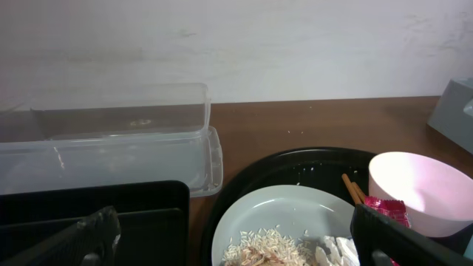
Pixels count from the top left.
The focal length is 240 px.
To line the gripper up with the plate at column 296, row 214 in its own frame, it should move 0.076 metres right and 0.154 metres down.
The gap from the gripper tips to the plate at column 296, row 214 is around 0.233 metres.
